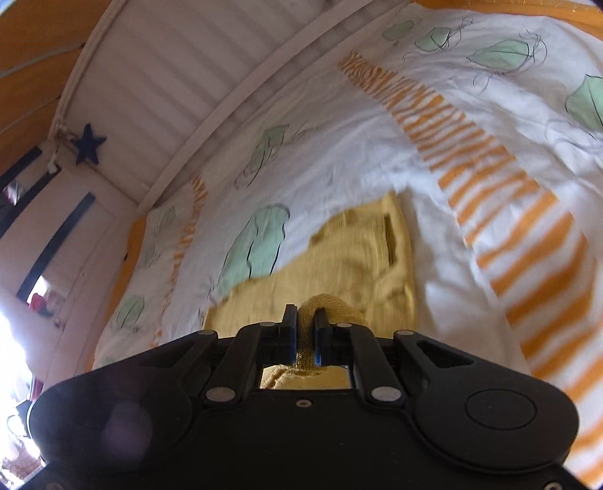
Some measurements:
Prompt: Guess how far point 347,209 is from the lens. I need it in mm.
Response: about 397 mm

Prompt: How far from point 152,307 is point 347,209? I need it in mm.
Response: about 782 mm

Prompt: What's the depth of point 510,104 in this frame? I need it in mm.
Response: about 262 mm

Prompt: In this picture, how far from the camera is point 420,294? I need it in mm.
Response: about 244 mm

Prompt: From the viewpoint of this shot, is point 152,307 under 600 mm away? True or false?
Response: false

Prompt: Depth estimate for point 534,287, please. I need it in mm.
Response: about 160 mm

Prompt: What's the depth of point 195,45 in this frame? I need it in mm.
Response: about 875 mm

